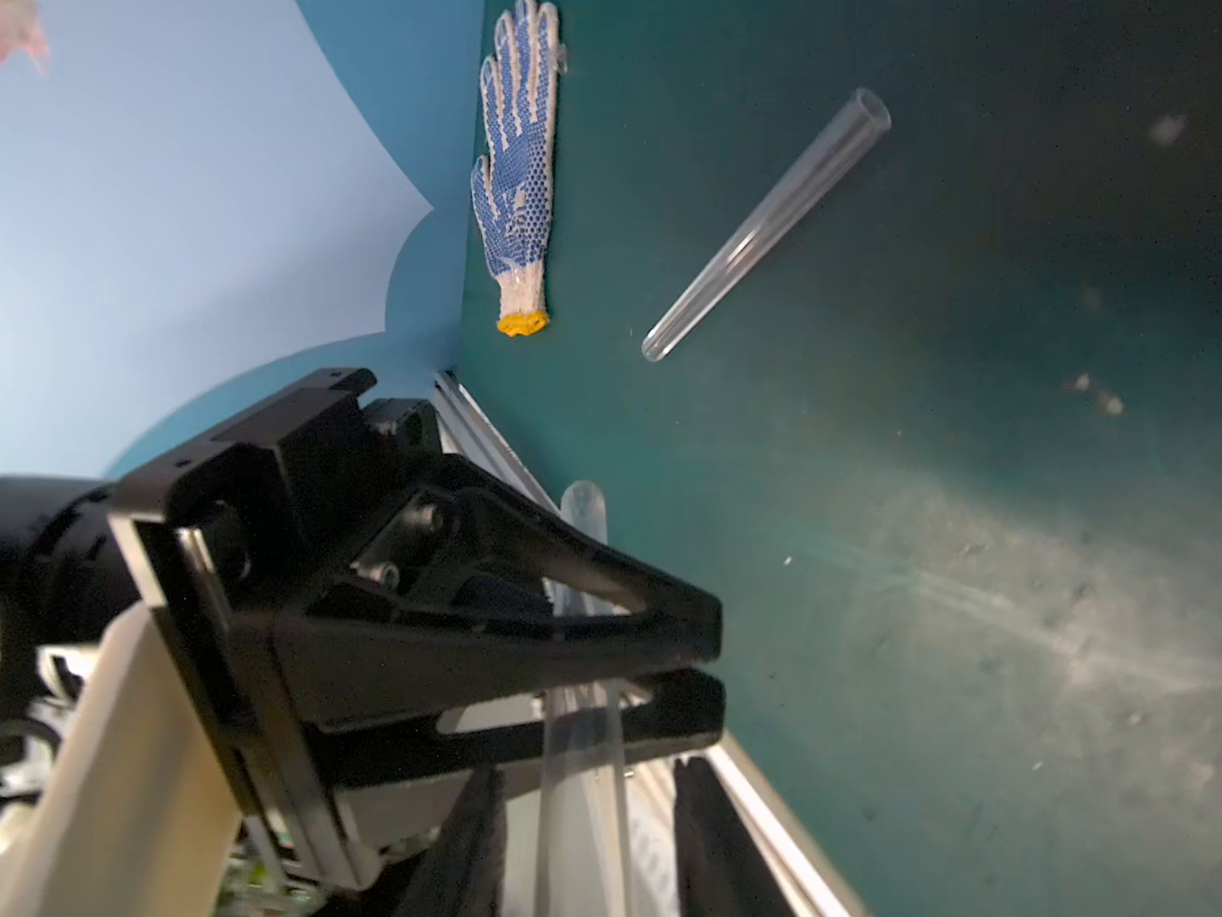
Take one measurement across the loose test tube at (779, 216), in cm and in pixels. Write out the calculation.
Physical size ≈ 14.2 cm
Edges: (657, 360), (880, 100)
Size in the image = √((880 - 657)² + (360 - 100)²) = 343 px
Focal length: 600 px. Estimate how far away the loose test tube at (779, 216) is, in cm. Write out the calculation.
Depth = focal length · physical size / size in the image = 600 · 14.2 / 343 = 24.8 cm
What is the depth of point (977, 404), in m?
0.185
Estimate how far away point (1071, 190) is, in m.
0.160
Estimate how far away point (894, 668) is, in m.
0.215
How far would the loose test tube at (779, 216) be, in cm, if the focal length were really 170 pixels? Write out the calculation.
Depth = focal length · physical size / size in the image = 170 · 14.2 / 343 = 7.0 cm
